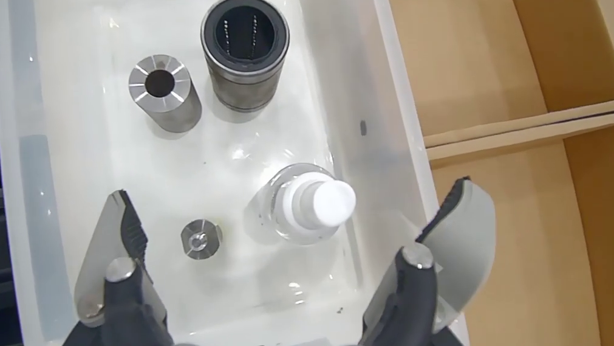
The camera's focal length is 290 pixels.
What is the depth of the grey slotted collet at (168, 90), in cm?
17.7
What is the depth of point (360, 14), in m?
0.166
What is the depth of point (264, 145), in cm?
23.3
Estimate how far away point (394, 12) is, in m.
0.256
